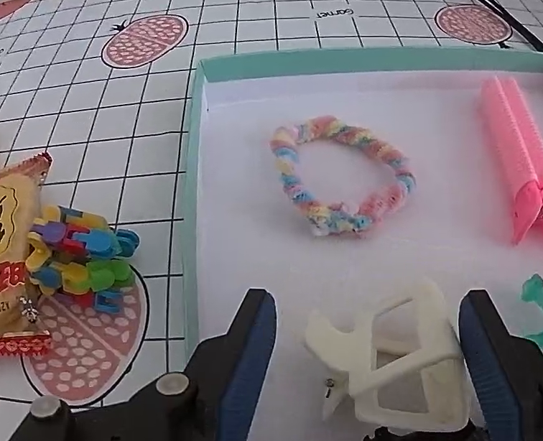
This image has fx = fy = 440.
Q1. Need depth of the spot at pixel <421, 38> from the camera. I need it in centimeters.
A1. 29.1 centimeters

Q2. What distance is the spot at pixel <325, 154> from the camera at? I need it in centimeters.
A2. 22.1 centimeters

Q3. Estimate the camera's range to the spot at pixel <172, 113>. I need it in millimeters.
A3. 253 millimeters

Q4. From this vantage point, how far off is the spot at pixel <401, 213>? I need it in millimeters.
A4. 200 millimeters

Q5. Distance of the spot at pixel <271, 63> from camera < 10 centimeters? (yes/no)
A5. No

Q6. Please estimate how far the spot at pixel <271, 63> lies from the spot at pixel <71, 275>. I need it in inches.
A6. 6.0 inches

